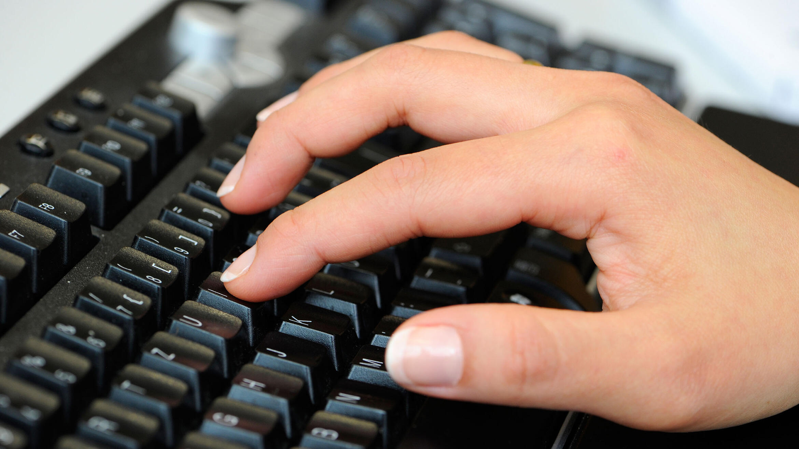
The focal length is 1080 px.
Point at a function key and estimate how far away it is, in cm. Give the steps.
Pixel: (58, 220)
Edges: (26, 188), (90, 248)
Apparent span = √((90 − 26)² + (248 − 188)²) = 88 px
Physical span ≈ 1.7 cm
Distance from the camera = focal length × physical span / apparent span = 1080 × 1.7 / 88 = 20.9 cm
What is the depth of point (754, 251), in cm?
21.1
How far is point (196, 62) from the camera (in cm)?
26.6
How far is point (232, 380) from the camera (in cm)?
19.9
